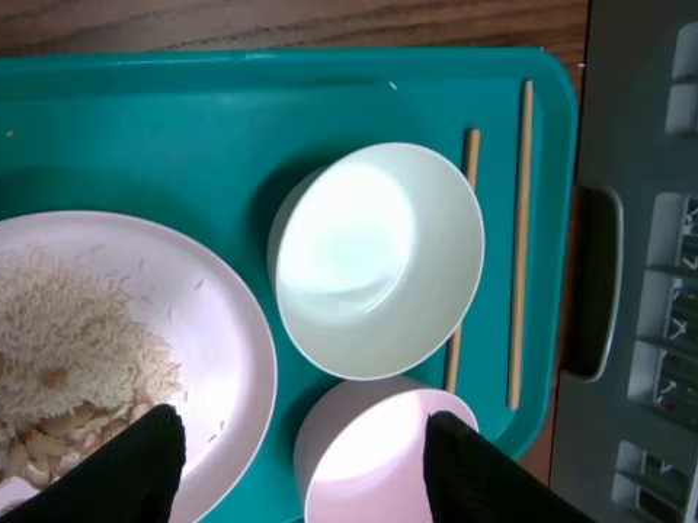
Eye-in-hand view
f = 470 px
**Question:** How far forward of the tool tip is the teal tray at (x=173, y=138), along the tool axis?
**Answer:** It's 15.5 centimeters.

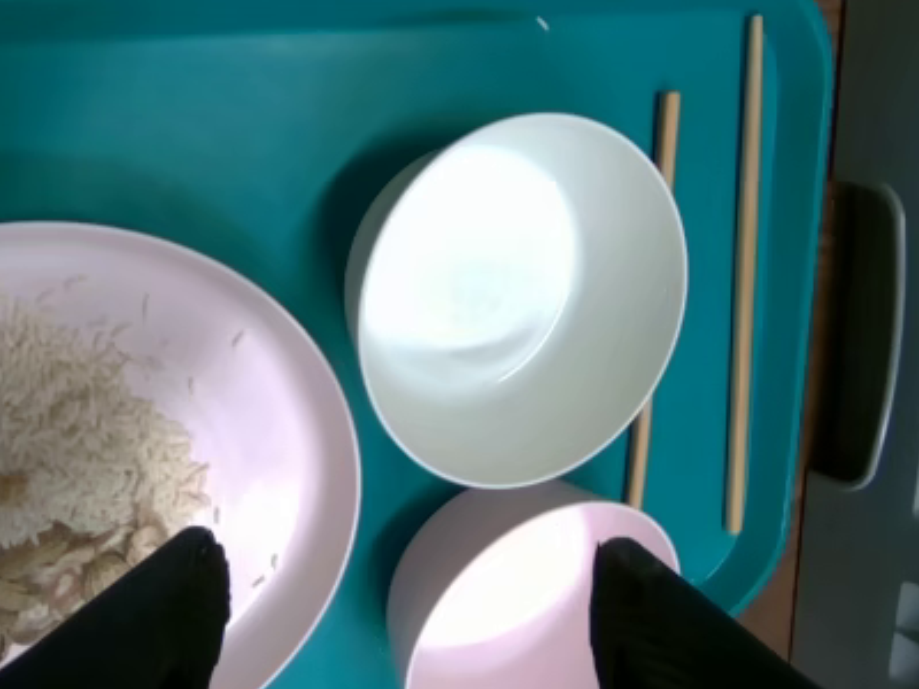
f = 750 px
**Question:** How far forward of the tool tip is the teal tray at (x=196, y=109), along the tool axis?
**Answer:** It's 15.4 centimeters.

